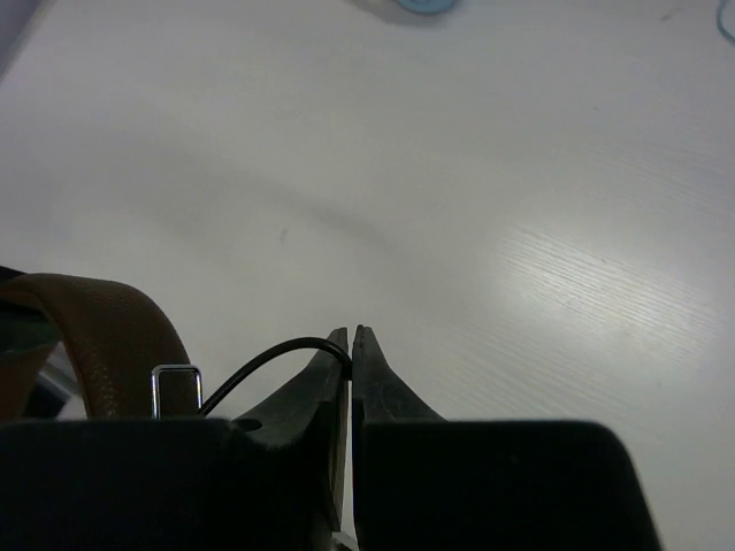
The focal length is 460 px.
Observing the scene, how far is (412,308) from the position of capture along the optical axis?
0.375 m

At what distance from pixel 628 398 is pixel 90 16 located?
2.225 ft

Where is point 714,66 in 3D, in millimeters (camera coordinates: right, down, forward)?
(284, -171, 369)

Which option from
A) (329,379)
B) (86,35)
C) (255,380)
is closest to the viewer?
(329,379)

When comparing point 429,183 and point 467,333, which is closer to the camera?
point 467,333

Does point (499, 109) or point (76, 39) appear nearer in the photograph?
point (499, 109)

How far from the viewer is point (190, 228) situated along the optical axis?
0.438 meters

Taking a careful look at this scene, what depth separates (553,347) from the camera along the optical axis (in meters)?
0.345

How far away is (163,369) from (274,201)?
31.1 centimetres

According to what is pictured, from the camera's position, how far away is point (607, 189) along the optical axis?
364 mm

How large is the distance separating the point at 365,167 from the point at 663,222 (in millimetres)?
247

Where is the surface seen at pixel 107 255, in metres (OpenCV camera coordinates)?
(-0.259, -0.019, 0.450)

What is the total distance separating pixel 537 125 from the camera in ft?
1.275

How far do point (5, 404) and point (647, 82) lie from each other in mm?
484

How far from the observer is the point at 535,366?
34.5cm

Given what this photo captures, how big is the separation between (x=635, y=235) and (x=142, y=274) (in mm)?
436

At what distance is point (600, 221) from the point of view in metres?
0.359

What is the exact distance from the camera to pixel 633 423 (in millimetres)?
321

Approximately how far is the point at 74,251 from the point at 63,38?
0.883ft

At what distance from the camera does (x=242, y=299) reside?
40.9 centimetres

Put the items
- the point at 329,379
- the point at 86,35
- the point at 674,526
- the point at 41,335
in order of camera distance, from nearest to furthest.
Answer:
the point at 329,379 → the point at 41,335 → the point at 674,526 → the point at 86,35

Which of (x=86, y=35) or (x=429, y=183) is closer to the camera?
(x=429, y=183)

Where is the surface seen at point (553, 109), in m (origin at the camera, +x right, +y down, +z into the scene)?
(0.160, -0.142, 0.389)
